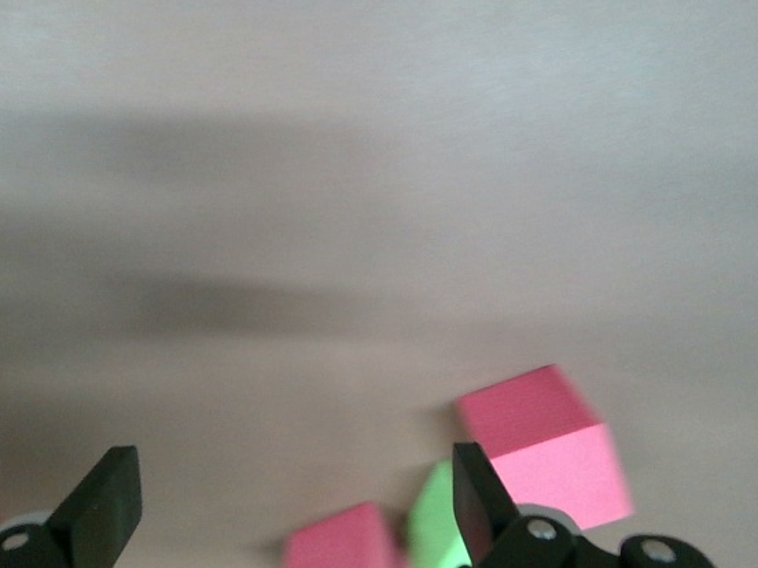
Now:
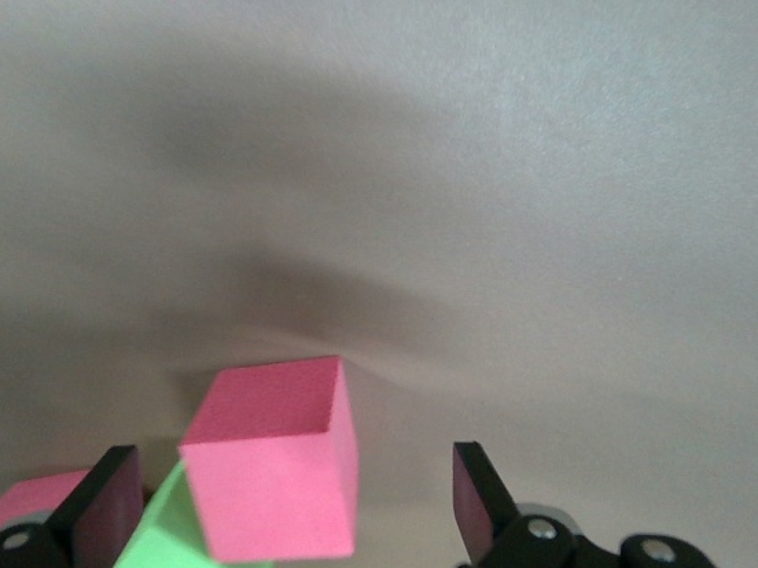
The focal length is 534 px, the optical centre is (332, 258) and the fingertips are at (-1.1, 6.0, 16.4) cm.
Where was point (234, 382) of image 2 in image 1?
[481, 405]
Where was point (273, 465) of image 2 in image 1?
[558, 460]
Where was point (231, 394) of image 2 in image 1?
[489, 414]
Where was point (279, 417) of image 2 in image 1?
[547, 422]
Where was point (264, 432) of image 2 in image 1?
[546, 436]
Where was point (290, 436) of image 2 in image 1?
[569, 434]
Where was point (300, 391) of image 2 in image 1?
[545, 399]
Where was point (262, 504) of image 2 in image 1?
[553, 492]
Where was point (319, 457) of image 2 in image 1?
[593, 445]
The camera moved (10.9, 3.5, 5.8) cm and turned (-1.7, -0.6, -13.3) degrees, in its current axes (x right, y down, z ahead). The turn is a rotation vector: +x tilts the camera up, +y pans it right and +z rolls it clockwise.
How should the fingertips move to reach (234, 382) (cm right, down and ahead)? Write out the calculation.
Same point in image 1: (481, 405)
Lens distortion: small
Corrected for the turn = (481, 405) rotated by (1.7, 0.6, 13.3) degrees = (450, 419)
Disparity in x = 450 - 234 = 216 px
Pixels from centre = 450 - 332 = 118 px
Depth = (focal length * move right - pixels from centre * move ahead) / disparity = (534 * 10.9 - 118 * 5.8) / 216 = (5820.6 - 684.4) / 216 = 5136.2 / 216 = 23.8 cm
Right of the camera = (x - centre x) * depth / focal length = (234 - 332) * 23.8 / 534 = -4.4 cm
Down from the camera = (y - centre y) * depth / focal length = (382 - 258) * 23.8 / 534 = 5.5 cm
From the fingertips = (right, down, depth) - fingertips = (-4.4, 5.5, 23.8) - (-1.1, 6.0, 16.4) = (-3.3, -0.5, 7.4) cm
Would the fingertips close on that exact spot? no
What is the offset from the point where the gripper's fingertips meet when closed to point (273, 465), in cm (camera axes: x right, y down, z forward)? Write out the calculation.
Same point in image 1: (558, 460)
Lens distortion: small
Corrected for the turn = (558, 460) rotated by (1.7, 0.6, 13.3) degrees = (511, 490)
Disparity in x = 511 - 273 = 238 px
Pixels from centre = 511 - 332 = 179 px
Depth = (focal length * move right - pixels from centre * move ahead) / disparity = (534 * 10.9 - 179 * 5.8) / 238 = (5820.6 - 1038.2) / 238 = 4782.4 / 238 = 20.1 cm
Right of the camera = (x - centre x) * depth / focal length = (273 - 332) * 20.1 / 534 = -2.2 cm
Down from the camera = (y - centre y) * depth / focal length = (465 - 258) * 20.1 / 534 = 7.8 cm
From the fingertips = (right, down, depth) - fingertips = (-2.2, 7.8, 20.1) - (-1.1, 6.0, 16.4) = (-1.1, 1.8, 3.7) cm
Would the fingertips close on that exact spot? no
